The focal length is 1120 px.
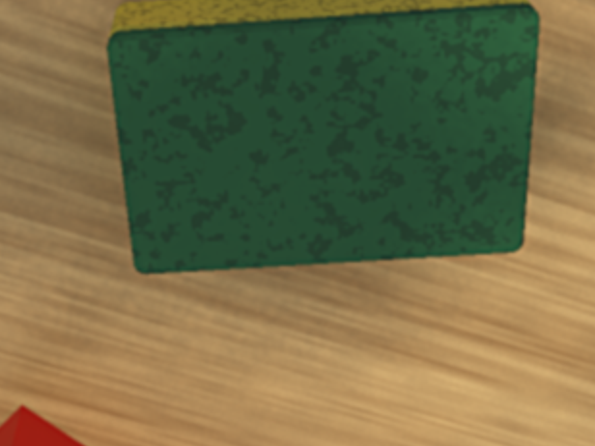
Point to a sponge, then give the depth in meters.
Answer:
(325,124), 0.271 meters

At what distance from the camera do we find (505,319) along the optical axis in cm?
33.5

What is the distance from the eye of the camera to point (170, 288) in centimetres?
32.3

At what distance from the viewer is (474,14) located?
0.854 feet

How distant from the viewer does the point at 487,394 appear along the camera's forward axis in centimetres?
34.9
